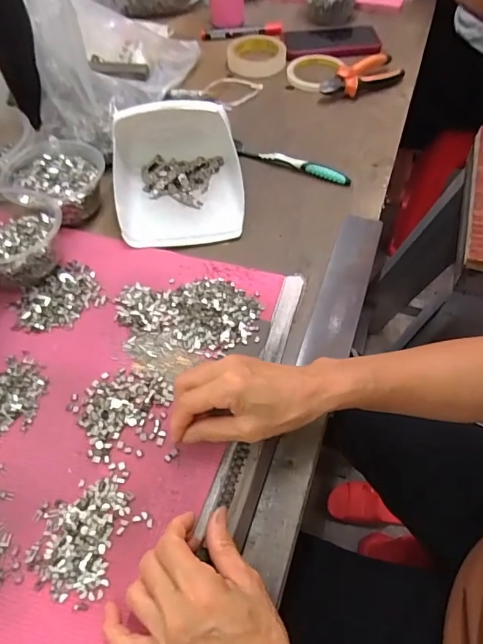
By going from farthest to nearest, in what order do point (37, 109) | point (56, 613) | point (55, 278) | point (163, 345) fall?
1. point (37, 109)
2. point (55, 278)
3. point (163, 345)
4. point (56, 613)

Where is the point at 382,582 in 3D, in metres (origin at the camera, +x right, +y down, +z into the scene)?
(0.165, 0.306, 0.515)

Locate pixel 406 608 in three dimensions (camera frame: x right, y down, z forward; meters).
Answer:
(0.185, 0.322, 0.491)

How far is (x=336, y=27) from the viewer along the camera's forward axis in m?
0.870

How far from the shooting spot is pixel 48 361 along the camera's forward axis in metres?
0.468

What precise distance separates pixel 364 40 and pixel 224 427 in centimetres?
80.8

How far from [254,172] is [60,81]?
0.878 feet

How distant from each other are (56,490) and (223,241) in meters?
0.322

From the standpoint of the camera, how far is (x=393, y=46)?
80.6 centimetres

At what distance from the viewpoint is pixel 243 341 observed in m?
0.468

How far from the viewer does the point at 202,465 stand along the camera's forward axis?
39.7cm

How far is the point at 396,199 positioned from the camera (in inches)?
55.25

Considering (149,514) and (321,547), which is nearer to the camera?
(149,514)

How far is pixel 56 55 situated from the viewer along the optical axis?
57.9 cm

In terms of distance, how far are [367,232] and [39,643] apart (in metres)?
0.503

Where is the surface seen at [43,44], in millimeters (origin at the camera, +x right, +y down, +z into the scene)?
(-228, -320, 566)

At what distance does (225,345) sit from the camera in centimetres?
46.5

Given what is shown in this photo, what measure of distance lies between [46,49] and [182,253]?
0.953 ft

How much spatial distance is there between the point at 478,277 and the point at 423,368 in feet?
0.930

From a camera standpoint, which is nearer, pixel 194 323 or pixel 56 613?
pixel 56 613

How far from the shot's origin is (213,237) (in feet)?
1.841

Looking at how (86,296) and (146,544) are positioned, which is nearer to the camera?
(146,544)

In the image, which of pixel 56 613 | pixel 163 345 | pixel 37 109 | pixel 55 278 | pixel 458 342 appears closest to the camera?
pixel 56 613
